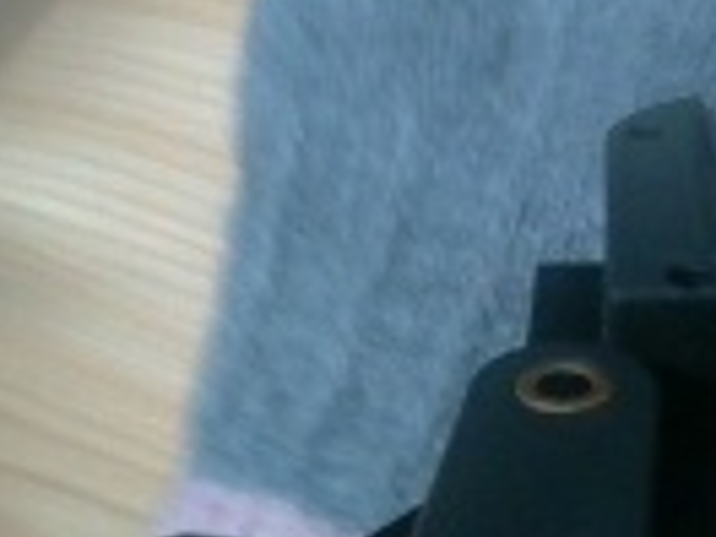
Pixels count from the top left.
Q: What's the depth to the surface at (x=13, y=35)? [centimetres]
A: Around 30.7 centimetres.
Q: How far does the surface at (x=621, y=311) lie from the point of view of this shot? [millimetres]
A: Around 78 millimetres.
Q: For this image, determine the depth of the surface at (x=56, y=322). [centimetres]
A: Around 26.0 centimetres.
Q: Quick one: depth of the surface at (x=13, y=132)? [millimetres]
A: Around 291 millimetres.
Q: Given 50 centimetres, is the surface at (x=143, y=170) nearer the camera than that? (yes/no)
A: Yes.
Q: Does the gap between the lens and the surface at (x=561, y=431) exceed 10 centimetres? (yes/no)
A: No.
